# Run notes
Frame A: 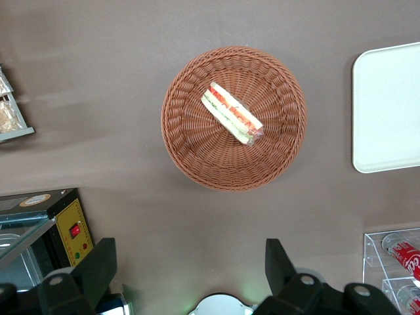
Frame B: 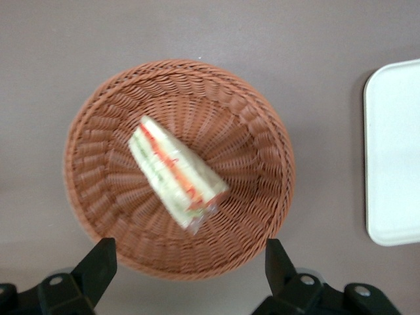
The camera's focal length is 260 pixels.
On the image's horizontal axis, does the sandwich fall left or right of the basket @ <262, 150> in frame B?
left
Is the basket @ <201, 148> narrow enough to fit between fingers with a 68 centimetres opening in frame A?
Yes
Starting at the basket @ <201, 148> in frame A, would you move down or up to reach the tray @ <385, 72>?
up
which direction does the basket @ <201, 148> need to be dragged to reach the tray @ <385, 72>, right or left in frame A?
right
